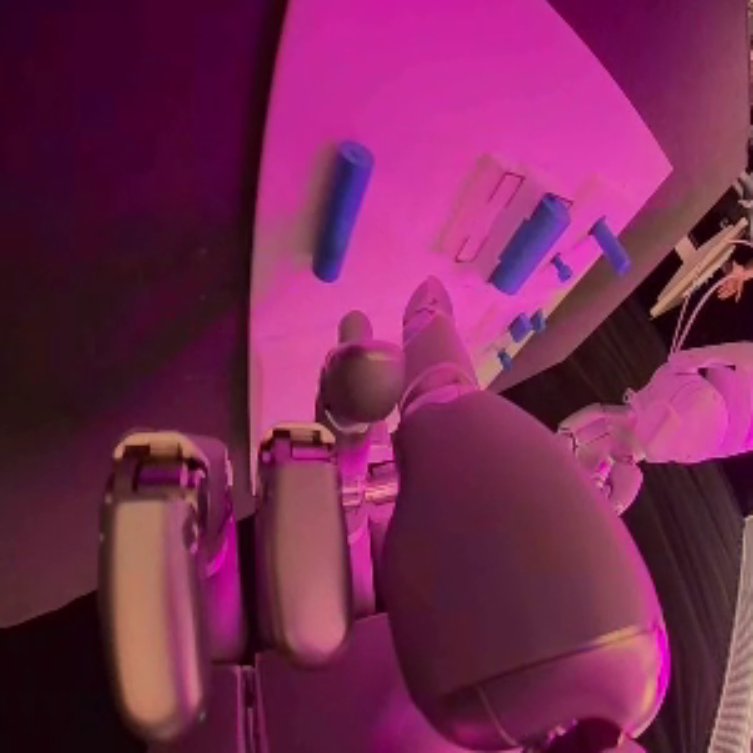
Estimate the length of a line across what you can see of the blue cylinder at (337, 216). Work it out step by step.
True size ~ 4.8 cm
Edge pixels: (320, 277), (359, 143)
Size in the image = sqrt((359 - 320)**2 + (277 - 143)**2) = 140 px
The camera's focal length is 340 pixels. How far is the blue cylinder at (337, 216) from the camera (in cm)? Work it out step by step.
Depth = focal length * true size / size in the image = 340 * 4.8 / 140 = 11.7 cm
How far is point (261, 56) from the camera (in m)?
0.072
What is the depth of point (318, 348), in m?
0.203
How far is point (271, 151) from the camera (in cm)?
9.6
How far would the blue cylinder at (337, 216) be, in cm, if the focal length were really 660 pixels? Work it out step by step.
Depth = focal length * true size / size in the image = 660 * 4.8 / 140 = 22.6 cm
